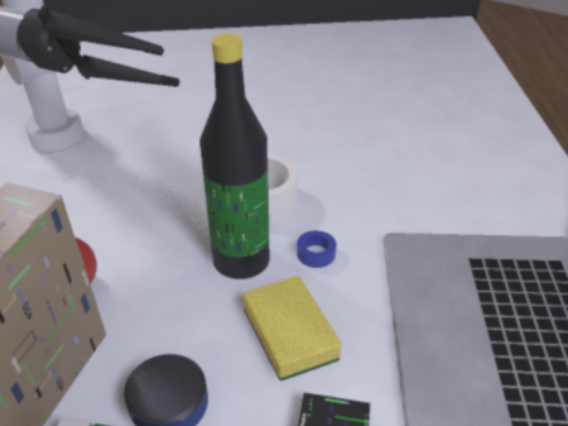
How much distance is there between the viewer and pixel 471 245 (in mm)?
792

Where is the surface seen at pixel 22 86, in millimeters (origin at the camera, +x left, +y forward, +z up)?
(511, 1153, 247)

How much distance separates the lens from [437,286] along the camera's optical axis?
2.421 feet

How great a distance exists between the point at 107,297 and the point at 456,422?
1.403 ft

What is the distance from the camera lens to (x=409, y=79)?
45.44 inches

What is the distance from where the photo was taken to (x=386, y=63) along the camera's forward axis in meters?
1.201

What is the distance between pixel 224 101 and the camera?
2.044 ft

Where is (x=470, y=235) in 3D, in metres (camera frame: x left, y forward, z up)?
(-0.243, 0.807, -0.031)

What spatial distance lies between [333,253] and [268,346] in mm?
176

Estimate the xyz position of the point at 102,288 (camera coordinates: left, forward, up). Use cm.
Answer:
(23.1, 74.8, -9.6)

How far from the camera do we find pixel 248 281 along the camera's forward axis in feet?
2.491

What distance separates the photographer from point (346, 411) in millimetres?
590

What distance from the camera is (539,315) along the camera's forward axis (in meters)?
0.703

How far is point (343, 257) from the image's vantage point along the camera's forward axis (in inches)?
31.22
